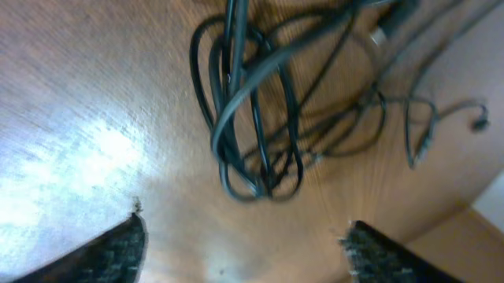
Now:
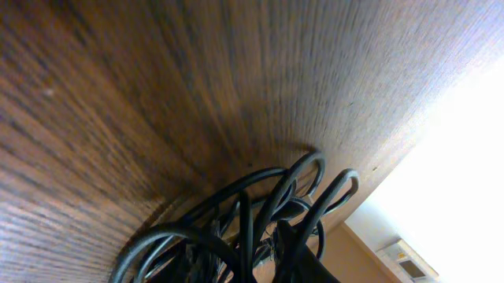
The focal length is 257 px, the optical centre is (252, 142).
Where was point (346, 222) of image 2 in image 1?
[474, 206]
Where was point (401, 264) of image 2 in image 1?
out of view
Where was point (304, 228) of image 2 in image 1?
on the gripper
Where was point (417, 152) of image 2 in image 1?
out of view
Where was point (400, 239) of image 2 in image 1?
out of view
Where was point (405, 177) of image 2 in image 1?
out of view
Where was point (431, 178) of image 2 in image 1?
out of view
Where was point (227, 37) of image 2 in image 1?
out of view
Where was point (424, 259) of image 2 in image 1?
out of view
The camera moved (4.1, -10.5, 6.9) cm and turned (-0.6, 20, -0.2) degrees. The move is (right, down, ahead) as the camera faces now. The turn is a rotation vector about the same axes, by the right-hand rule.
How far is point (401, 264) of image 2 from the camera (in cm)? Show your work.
Match in image 1: out of view, so can't triangulate
Depth ≈ 77.4 cm
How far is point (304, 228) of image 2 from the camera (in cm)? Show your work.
Match in image 1: it moves with the camera, so can't triangulate
Depth ≈ 8.3 cm
